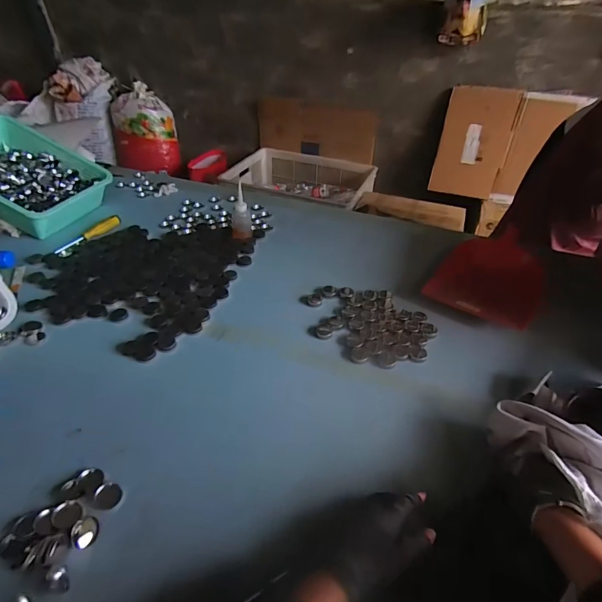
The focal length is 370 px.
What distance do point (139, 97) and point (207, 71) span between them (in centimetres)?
46.6

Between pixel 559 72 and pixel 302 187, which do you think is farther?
pixel 302 187

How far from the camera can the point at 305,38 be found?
76.96 inches

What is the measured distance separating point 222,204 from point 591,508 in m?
1.09

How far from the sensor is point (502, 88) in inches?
68.95

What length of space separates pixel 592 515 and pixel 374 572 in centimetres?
23.5

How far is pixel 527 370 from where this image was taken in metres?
0.69

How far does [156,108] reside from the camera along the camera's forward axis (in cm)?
233.2

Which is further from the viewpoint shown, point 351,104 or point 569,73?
point 351,104

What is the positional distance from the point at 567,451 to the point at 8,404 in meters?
0.88

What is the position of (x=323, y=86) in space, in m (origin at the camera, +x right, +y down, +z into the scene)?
(0.128, -1.194, 2.064)

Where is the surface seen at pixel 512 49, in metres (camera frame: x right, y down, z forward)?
(0.948, -1.129, 1.663)

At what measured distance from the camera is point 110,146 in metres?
2.38

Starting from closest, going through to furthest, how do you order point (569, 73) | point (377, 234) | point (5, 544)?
point (5, 544), point (377, 234), point (569, 73)

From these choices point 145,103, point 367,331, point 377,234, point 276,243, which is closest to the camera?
point 367,331

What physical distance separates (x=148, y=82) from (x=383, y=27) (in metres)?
1.47

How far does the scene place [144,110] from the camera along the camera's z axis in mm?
2306

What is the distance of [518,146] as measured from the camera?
1791mm

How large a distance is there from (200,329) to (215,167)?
1.92 m

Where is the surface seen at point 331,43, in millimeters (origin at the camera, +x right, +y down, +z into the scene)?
(161, -1345, 1939)

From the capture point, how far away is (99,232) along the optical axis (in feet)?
3.38

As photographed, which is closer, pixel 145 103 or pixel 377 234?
pixel 377 234

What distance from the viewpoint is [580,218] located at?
111.6 cm
